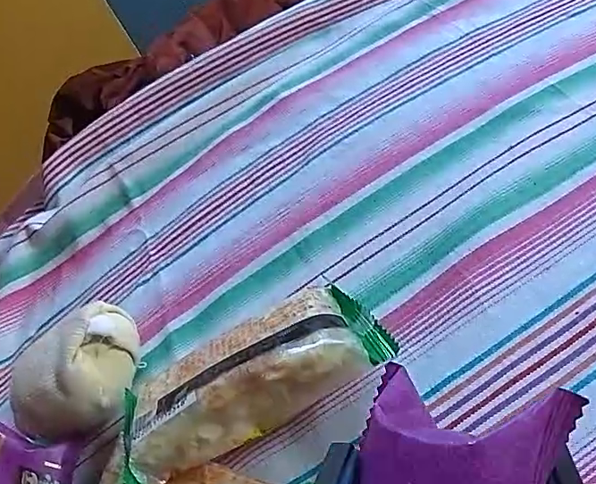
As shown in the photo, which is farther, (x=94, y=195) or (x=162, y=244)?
(x=94, y=195)

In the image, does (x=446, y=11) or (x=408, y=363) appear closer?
(x=408, y=363)

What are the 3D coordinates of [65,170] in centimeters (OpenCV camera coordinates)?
(-17.7, -5.6, 38.6)

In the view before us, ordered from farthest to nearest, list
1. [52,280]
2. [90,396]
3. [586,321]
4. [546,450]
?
[52,280] → [90,396] → [586,321] → [546,450]

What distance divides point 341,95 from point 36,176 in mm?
266

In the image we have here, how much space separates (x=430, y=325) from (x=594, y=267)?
66 millimetres

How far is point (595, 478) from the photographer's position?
136mm

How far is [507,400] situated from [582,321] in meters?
0.040

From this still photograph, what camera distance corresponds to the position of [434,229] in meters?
0.226

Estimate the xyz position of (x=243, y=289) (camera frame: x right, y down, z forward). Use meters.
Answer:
(-0.026, 0.022, 0.259)

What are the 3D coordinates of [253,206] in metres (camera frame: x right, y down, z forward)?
(-0.024, -0.019, 0.292)

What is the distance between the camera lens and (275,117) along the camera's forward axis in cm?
33.4

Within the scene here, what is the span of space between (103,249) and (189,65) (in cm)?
15.1

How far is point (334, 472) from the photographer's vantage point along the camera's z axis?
10.0cm

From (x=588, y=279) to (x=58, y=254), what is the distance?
322 mm

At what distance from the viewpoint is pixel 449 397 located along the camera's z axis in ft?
0.584

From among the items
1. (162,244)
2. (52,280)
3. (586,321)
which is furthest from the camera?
(52,280)

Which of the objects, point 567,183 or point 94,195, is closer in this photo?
point 567,183

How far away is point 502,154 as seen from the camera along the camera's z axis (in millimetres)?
234

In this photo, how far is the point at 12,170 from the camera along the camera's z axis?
83.9 centimetres

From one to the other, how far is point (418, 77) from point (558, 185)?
0.392 ft

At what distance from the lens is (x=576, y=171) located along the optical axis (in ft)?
0.690

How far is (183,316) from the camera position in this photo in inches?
10.55
